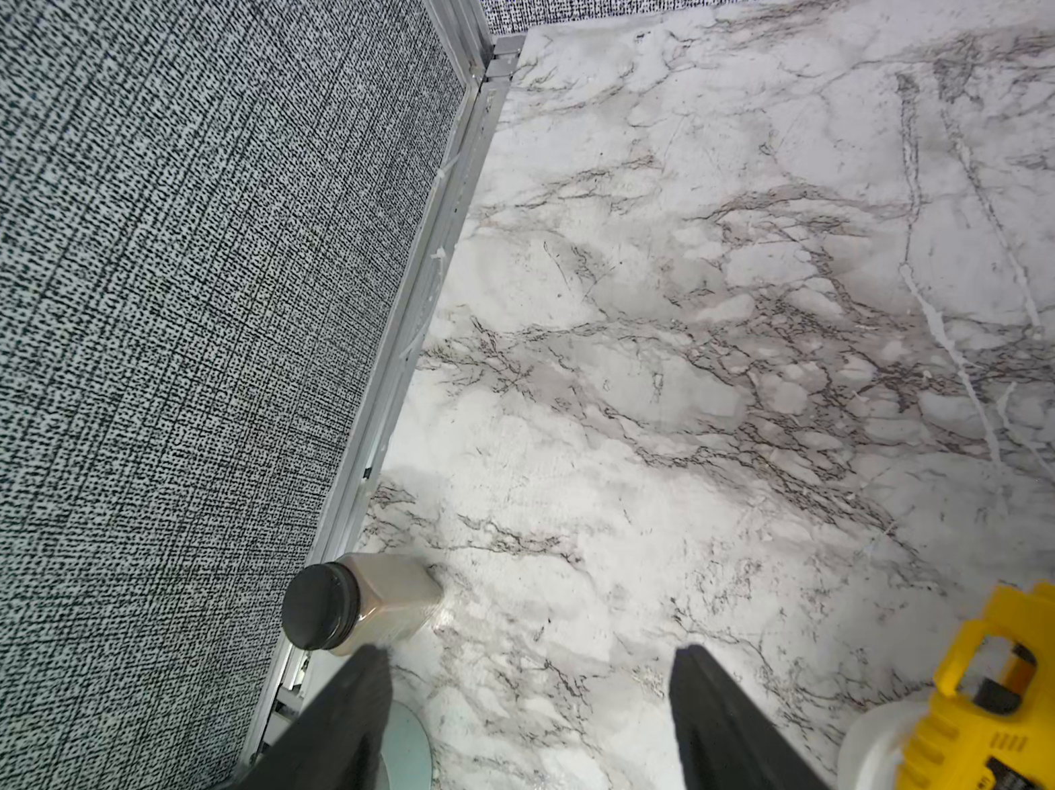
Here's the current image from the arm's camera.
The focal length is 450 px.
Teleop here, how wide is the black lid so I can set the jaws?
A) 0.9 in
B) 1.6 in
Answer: B
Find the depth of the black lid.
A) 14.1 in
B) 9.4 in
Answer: B
